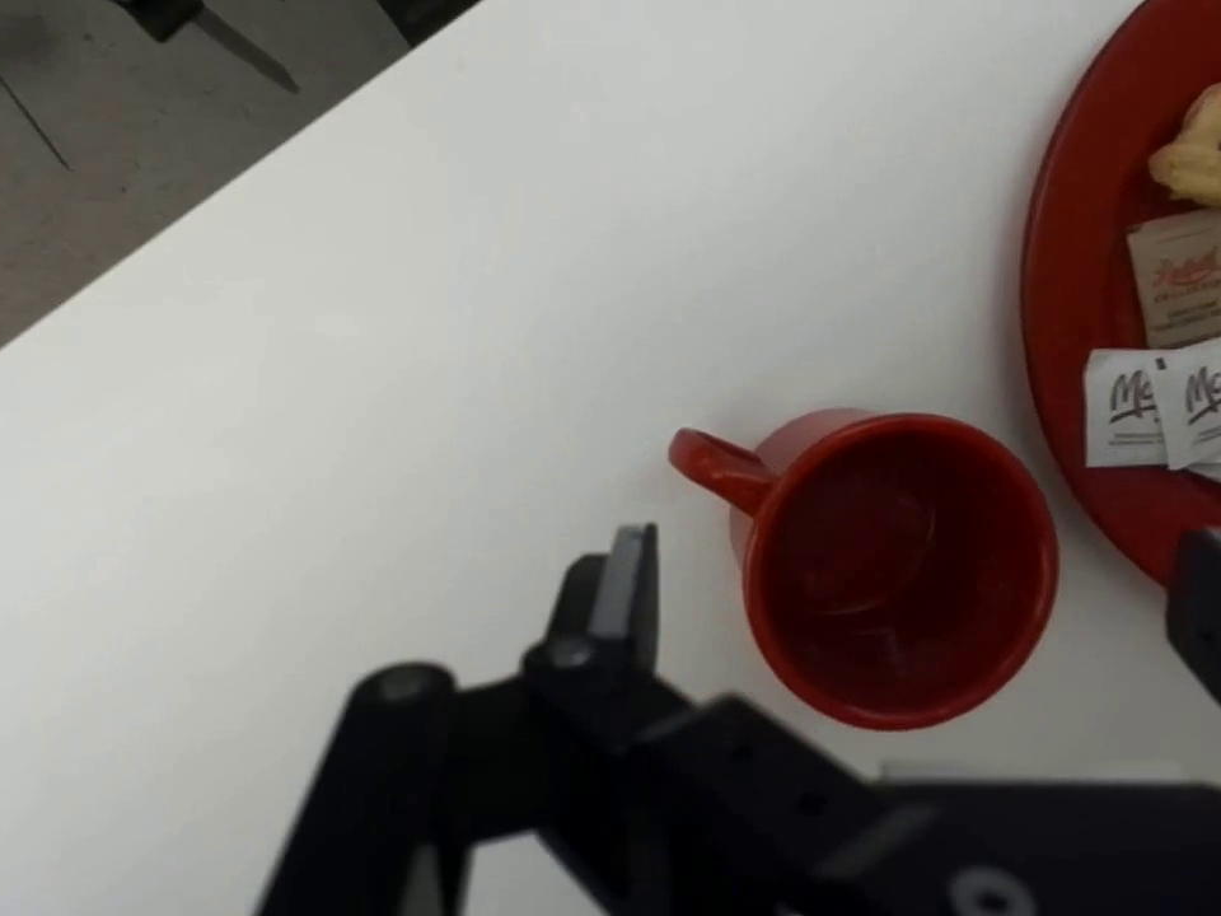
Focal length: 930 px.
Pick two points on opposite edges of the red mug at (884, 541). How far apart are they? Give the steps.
True span ≈ 8.5 cm
Endpoints: (746, 607), (1028, 474)
Apparent span = sqrt((1028 - 746)^2 + (607 - 474)^2) = 312 px
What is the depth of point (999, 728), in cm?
37.0
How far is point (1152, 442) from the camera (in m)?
0.345
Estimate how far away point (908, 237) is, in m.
0.339
